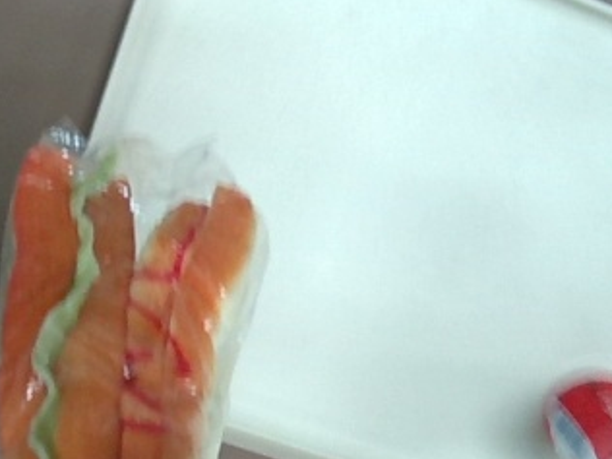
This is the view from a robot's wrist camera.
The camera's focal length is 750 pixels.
Is point (326, 128) out past 60 cm from the camera? Reply YES or NO.
NO.

Looking at this photo, what's the depth of point (66, 239) in cm? Roughly is fine. Leave out the unit.
13

Who's closer to the camera, point (543, 186) or point (86, 363)?
point (86, 363)

Distance from camera to point (258, 31): does it exceed 20 cm? Reply YES or NO.
YES.

Ranking point (514, 256) and point (122, 35) by distance from the camera, which comes out farther?
point (514, 256)

Please compute the straight-line distance between point (66, 239) and point (543, 186). Report lengths in cm. Roughly is fine. Leave out the unit.
30

Tell me the distance between point (258, 31) and point (326, 128). Report lengths in cm. Roughly is fine. Leave out the unit.
6

